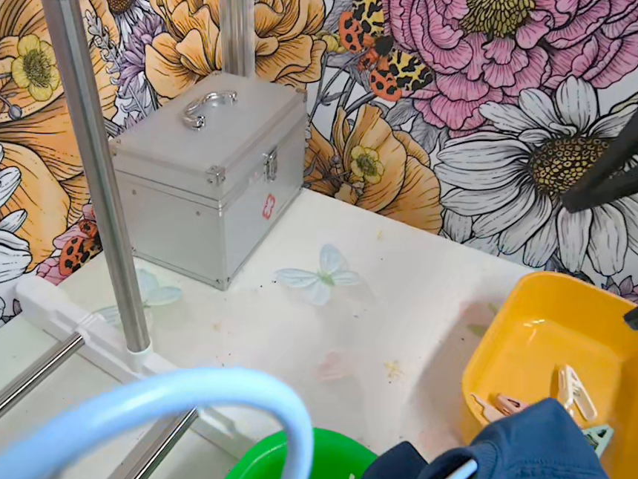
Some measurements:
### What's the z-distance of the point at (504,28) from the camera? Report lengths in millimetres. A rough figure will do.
637

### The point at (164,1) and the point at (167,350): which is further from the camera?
point at (164,1)

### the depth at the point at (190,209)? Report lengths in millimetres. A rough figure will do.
585

